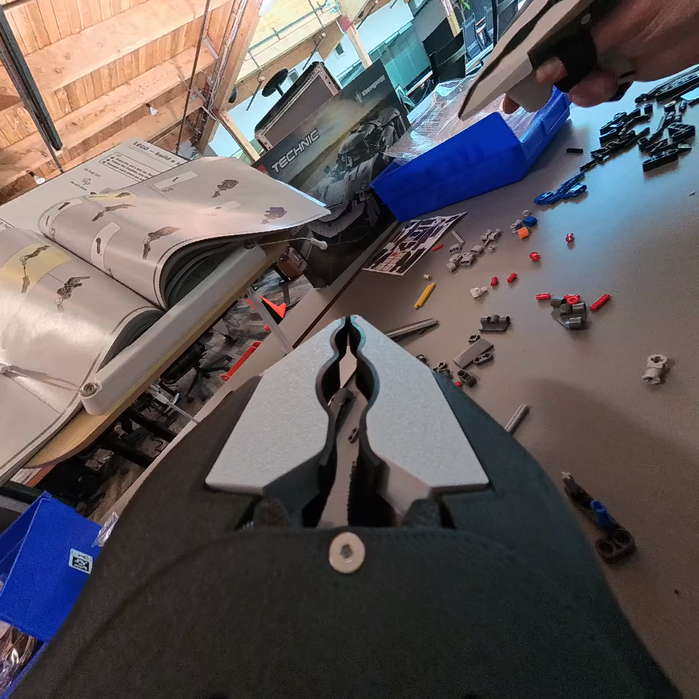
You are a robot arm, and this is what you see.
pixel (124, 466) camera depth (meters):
3.23
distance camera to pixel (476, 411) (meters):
0.08
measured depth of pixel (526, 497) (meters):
0.06
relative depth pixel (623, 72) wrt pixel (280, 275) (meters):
-4.40
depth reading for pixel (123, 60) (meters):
4.02
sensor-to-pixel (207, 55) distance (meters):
4.95
